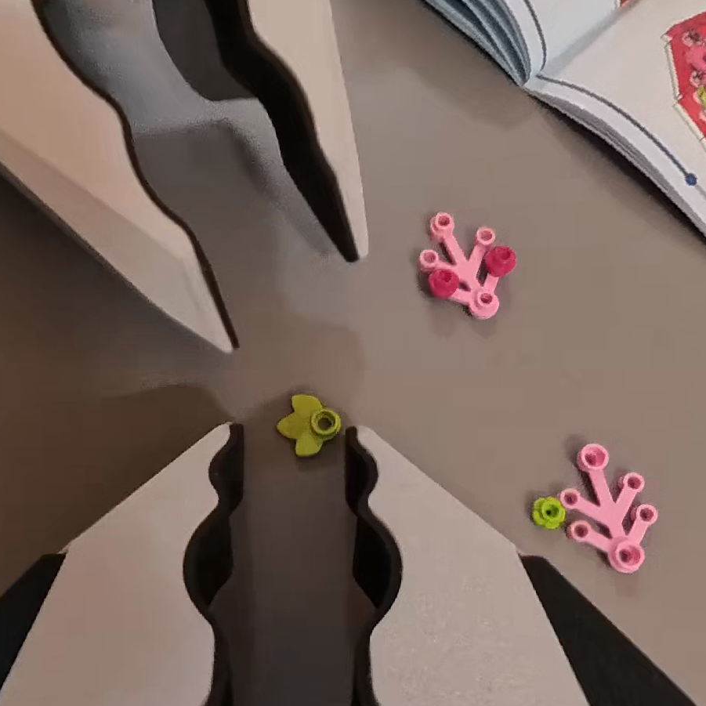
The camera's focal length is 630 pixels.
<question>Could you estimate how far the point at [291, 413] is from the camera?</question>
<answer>The point at [291, 413] sits about 154 mm away.</answer>
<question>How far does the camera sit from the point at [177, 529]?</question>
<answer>94 mm, roughly.</answer>
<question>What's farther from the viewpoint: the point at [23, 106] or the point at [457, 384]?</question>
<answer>The point at [457, 384] is more distant.</answer>
